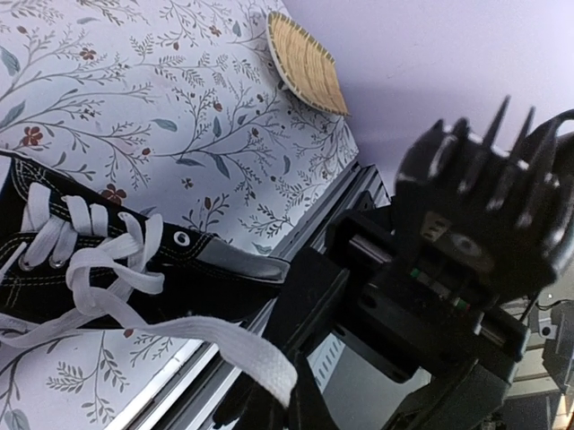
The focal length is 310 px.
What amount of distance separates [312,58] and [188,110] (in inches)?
11.96

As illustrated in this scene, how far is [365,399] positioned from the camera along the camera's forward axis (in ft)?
1.27

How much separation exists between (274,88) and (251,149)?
0.411ft

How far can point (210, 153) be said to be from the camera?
0.913ft

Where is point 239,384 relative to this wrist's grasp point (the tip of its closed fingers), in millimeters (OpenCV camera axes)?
(-17, 12, 6)

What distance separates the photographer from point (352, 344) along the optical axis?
145mm

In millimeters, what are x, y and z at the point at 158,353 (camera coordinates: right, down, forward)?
(-89, 101, 189)

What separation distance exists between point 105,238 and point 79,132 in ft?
0.33

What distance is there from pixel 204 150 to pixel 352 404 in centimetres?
37.2

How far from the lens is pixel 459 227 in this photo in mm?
57

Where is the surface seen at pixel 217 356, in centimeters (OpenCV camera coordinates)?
(-5.5, 12.1, 23.0)

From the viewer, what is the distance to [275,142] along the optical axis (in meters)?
0.37

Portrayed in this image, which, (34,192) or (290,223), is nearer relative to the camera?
(34,192)

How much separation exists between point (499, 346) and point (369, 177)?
0.52 m

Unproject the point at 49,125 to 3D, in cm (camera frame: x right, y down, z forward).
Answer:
(-16.0, -5.8, 16.1)

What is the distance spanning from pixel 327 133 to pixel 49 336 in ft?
1.52

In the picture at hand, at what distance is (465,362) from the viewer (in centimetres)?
8.9

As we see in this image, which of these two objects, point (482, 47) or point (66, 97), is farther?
point (482, 47)

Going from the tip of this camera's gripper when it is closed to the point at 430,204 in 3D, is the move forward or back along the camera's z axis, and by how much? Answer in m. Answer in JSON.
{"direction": "back", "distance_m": 0.035}

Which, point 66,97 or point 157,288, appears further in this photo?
point 66,97

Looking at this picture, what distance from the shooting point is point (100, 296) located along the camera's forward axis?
11.9 centimetres

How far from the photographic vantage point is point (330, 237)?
13.2 centimetres

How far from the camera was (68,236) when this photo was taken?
124 millimetres

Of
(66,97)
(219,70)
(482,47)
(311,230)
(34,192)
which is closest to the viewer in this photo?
(34,192)

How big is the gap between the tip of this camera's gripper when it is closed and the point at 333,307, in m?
0.04

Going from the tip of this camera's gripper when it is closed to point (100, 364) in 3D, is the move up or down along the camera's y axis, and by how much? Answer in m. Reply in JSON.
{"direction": "down", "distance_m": 0.046}

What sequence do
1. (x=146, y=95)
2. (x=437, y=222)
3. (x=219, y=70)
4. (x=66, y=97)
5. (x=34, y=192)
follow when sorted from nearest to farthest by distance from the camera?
1. (x=437, y=222)
2. (x=34, y=192)
3. (x=66, y=97)
4. (x=146, y=95)
5. (x=219, y=70)
